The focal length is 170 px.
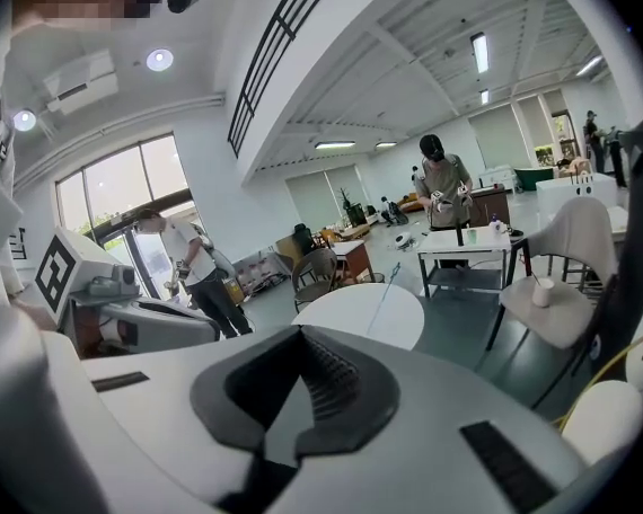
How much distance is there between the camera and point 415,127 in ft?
14.10

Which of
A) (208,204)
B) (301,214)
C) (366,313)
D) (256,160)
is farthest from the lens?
(301,214)

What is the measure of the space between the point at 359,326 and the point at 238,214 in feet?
13.41

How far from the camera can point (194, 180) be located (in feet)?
10.41

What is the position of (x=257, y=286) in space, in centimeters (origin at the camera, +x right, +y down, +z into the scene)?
(-133.2, 64.5, 341.1)

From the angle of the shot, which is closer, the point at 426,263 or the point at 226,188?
the point at 426,263

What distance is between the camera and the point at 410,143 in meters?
4.66

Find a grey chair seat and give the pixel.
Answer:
[578,318]

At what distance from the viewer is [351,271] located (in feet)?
7.06

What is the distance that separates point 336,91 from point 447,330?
3165 mm

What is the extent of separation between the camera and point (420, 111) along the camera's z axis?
3158 millimetres

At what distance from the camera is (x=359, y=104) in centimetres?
242.4

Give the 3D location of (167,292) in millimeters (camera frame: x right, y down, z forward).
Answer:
(-3665, 936, 3139)

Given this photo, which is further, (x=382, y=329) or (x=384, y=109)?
(x=384, y=109)

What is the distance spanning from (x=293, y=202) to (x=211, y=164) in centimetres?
245.7

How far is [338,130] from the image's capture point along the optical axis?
3254 mm

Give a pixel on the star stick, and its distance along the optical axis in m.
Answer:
[385,294], 0.684 m

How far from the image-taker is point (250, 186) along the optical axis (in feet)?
12.93

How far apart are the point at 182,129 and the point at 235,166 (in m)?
1.80
